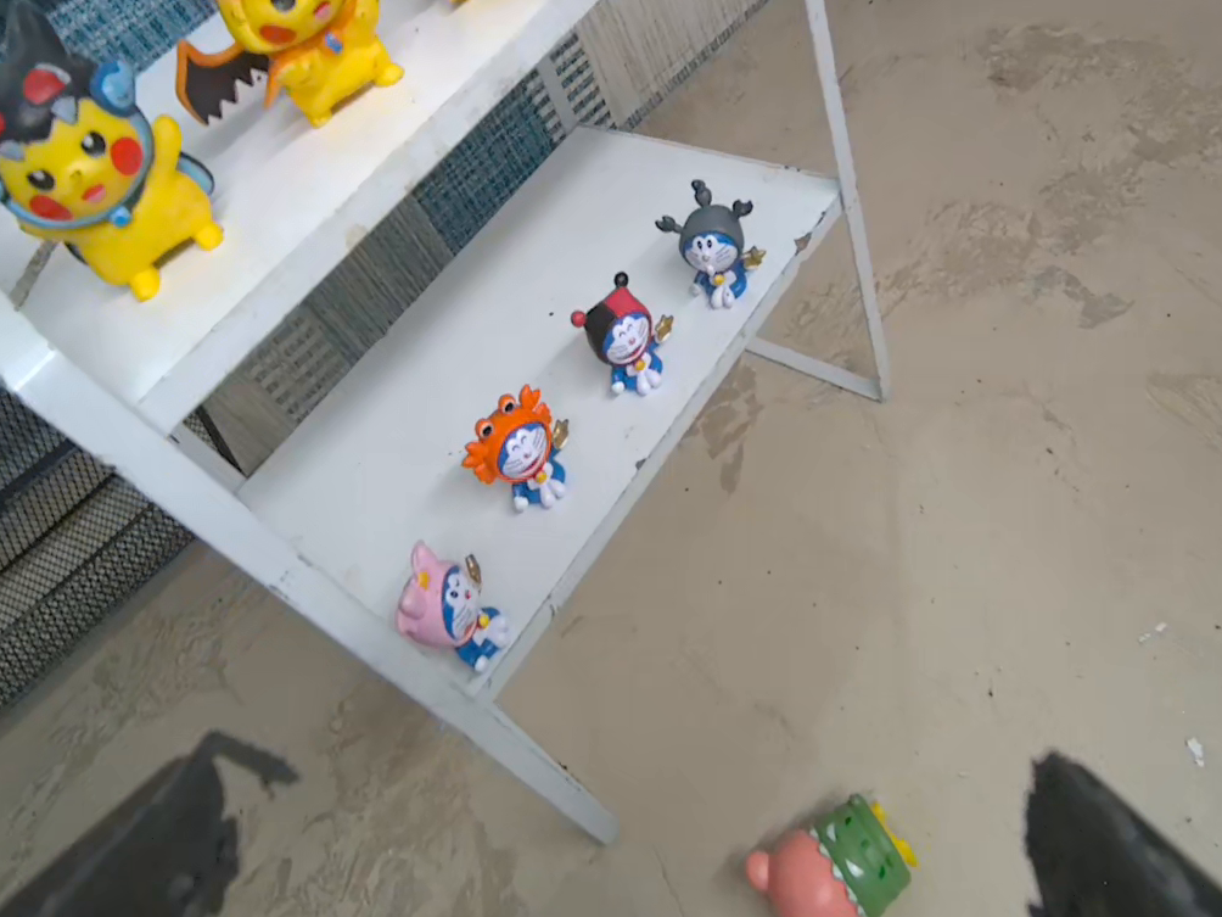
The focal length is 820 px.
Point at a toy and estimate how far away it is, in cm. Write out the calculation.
Location: (97, 179)
Endpoints: (23, 227), (130, 73)
Span in pixels = sqrt((130 - 23)^2 + (227 - 73)^2) = 188 px
Real span: about 4.2 cm
Depth = focal length * real span / span in pixels = 820 * 4.2 / 188 = 18.3 cm
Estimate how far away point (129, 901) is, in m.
0.08
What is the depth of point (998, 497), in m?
0.46
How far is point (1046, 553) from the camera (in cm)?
42.7
